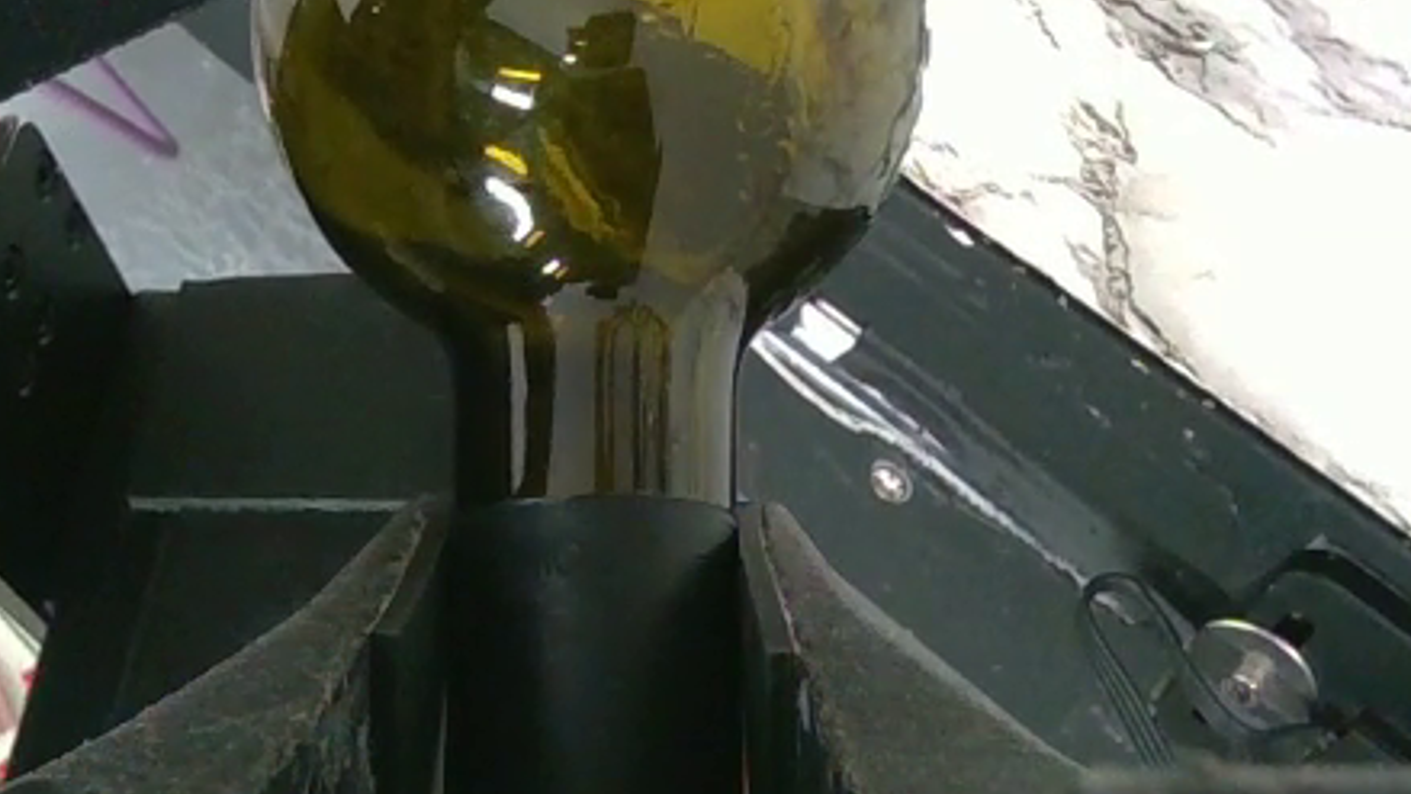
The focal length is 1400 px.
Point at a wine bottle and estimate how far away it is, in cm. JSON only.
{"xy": [586, 69], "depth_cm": 12.4}
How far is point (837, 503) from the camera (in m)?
0.377
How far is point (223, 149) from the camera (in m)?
0.512
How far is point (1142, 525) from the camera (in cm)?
31.7
